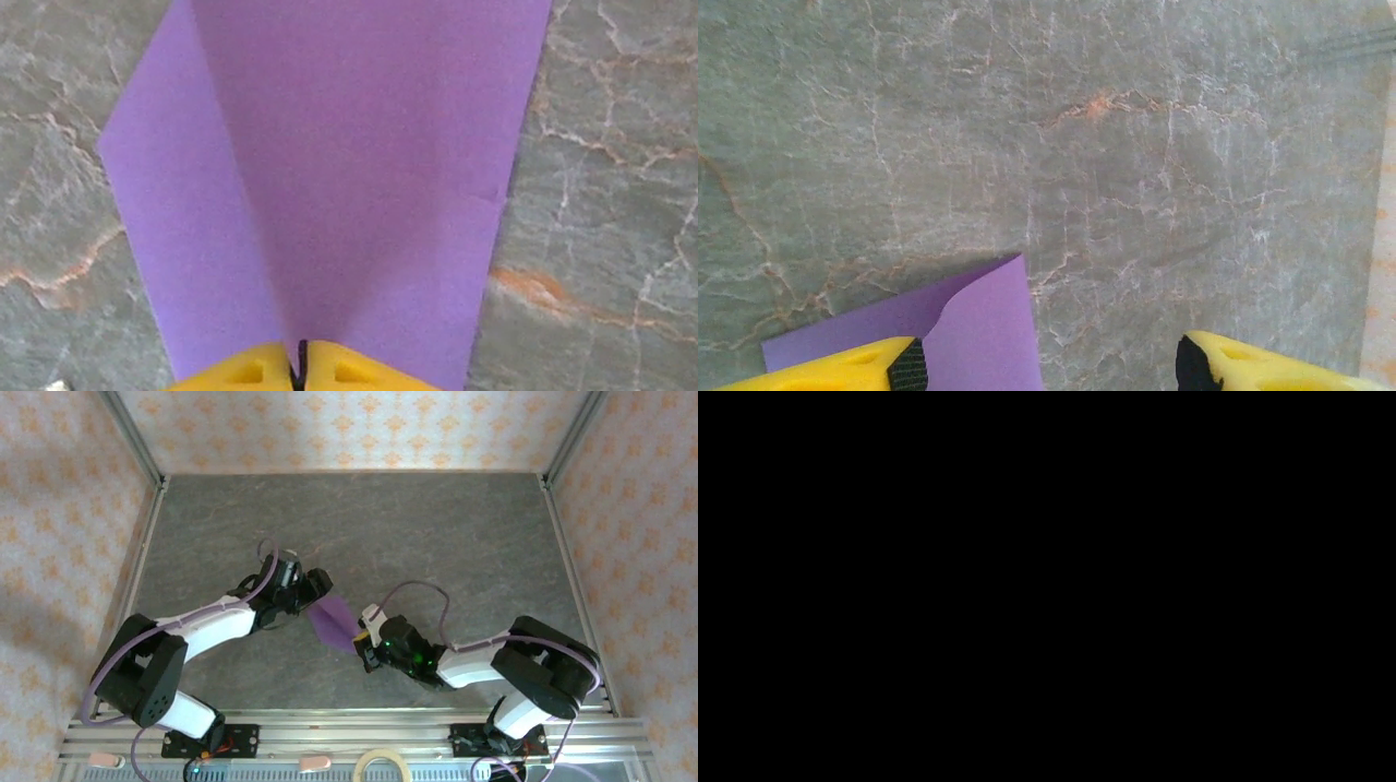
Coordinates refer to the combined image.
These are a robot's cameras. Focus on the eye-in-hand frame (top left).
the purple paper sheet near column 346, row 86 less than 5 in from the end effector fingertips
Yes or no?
yes
